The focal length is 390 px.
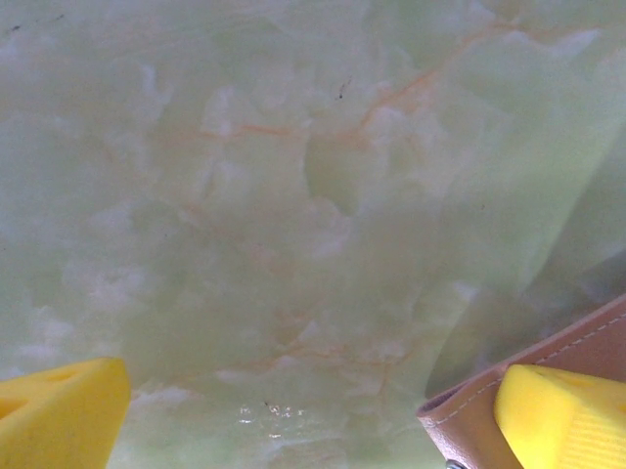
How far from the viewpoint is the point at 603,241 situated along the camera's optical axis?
0.093 metres

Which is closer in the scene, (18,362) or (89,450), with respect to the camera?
(89,450)

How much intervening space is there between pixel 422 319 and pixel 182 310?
0.201ft

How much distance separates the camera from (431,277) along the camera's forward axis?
0.096 metres

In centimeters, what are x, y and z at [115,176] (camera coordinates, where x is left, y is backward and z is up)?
(5.0, -9.7, 1.5)

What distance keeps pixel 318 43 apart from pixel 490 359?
89mm

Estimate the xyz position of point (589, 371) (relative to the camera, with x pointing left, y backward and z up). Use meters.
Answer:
(-0.062, -0.086, -0.031)

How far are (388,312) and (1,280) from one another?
10.2cm

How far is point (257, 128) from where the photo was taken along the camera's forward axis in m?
0.095

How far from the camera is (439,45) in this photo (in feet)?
0.300

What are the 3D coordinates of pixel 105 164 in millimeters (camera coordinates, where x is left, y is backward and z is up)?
(53, -97, 18)

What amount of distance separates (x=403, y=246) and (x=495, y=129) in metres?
0.036

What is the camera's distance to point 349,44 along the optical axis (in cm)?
9.2

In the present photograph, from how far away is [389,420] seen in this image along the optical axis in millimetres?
99

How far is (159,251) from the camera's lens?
0.323 ft

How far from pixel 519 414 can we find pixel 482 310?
0.024 metres

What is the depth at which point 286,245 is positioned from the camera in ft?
0.317

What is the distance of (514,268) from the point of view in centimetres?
9.5

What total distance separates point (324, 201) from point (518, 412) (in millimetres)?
64
